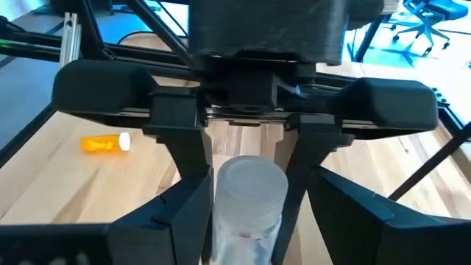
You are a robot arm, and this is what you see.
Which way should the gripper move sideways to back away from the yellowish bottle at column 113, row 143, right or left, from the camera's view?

right

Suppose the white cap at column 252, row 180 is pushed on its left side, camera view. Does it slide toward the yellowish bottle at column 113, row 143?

no

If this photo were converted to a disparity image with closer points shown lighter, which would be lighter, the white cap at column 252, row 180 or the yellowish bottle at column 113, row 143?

the white cap

